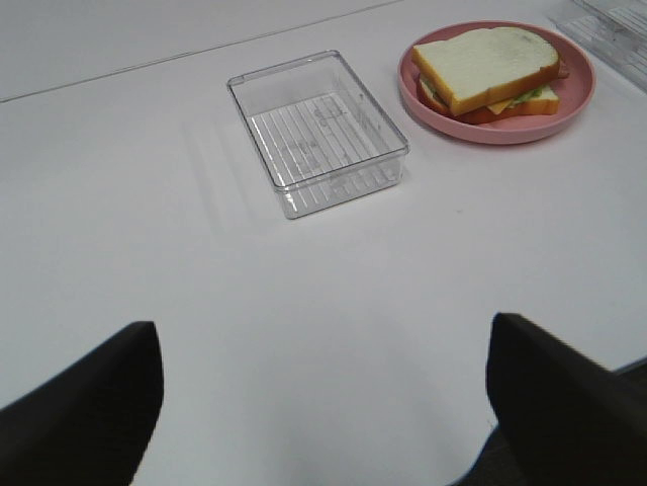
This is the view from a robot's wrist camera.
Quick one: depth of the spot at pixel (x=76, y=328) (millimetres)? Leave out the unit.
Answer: 416
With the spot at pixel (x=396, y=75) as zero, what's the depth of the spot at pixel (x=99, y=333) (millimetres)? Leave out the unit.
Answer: -208
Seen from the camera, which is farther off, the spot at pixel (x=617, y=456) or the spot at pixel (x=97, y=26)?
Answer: spot at pixel (x=97, y=26)
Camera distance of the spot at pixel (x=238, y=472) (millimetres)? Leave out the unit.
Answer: 334
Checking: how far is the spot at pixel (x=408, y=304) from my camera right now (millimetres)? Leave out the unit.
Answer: 407
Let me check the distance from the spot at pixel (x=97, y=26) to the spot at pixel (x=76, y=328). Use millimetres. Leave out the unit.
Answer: 526
